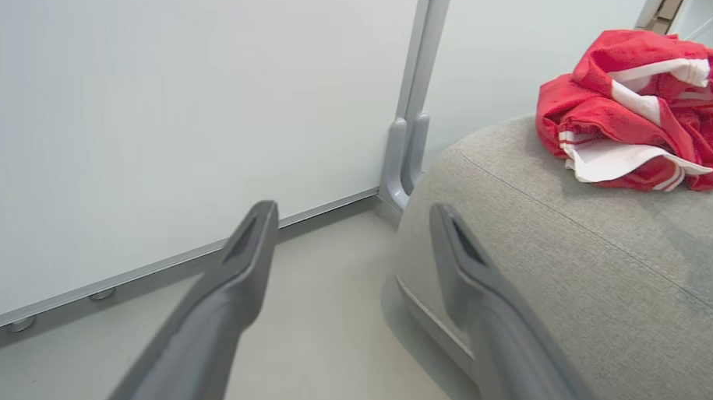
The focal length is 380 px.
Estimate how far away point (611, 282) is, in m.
0.33
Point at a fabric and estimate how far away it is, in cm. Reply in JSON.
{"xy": [644, 121], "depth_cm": 34.8}
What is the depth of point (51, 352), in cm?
52.0
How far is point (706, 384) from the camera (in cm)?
28.2
